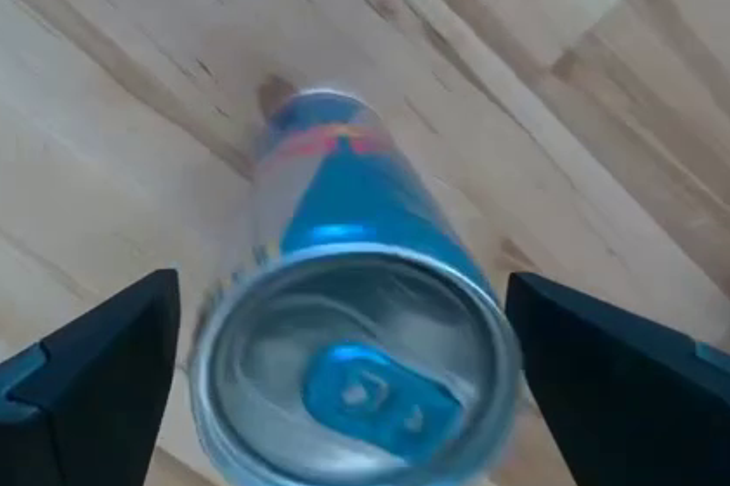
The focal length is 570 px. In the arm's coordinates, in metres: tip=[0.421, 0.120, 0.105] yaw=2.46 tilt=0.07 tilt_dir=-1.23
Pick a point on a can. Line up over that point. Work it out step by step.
Can: pixel (356, 360)
Where the gripper would land: (357, 295)
Offset right in the picture ≈ -0.001 m
Offset up in the picture ≈ -0.001 m
Picture right, in the arm's axes = (cos(yaw), sin(yaw)) = (cos(2.46), sin(2.46)) = (-0.777, 0.630)
Picture up, in the arm's axes = (-sin(yaw), cos(yaw)) = (-0.630, -0.777)
Move = offset right * picture right + offset up * picture up = -0.001 * (-0.777, 0.630) + (-0.001) * (-0.630, -0.777) = (0.001, 0.000) m
New position = tip + move = (0.421, 0.120) + (0.001, 0.000) = (0.422, 0.120) m
Length of the move = sqrt(0.001^2 + 0.000^2) = 0.001 m
Lined up before the move (within 0.02 m)? 0.001 < 0.02, so yes
